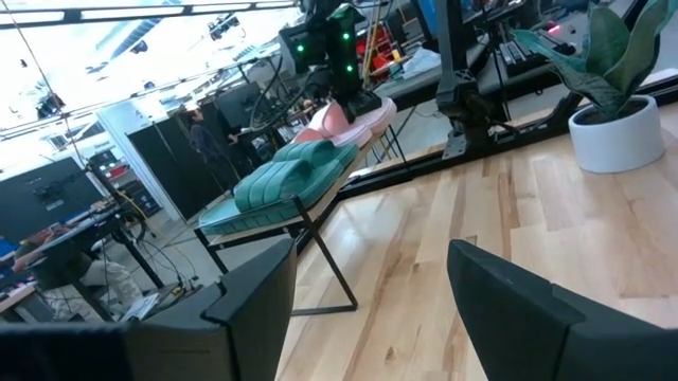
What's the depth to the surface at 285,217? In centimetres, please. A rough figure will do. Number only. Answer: 44
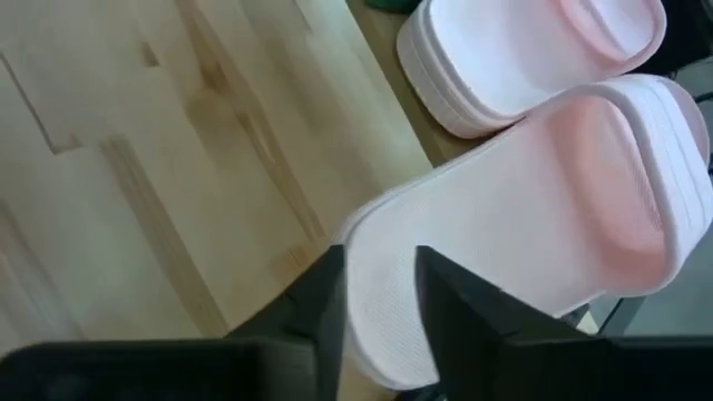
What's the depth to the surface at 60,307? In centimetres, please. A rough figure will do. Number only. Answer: 22
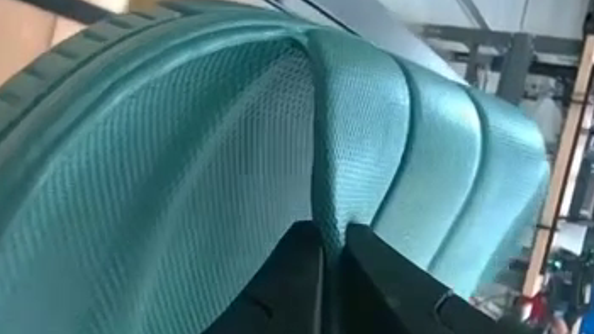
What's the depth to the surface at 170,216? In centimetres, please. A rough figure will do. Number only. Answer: 11
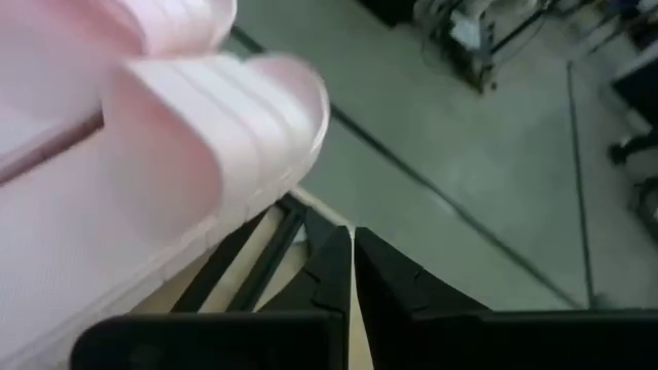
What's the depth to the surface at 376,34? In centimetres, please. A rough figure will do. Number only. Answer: 231
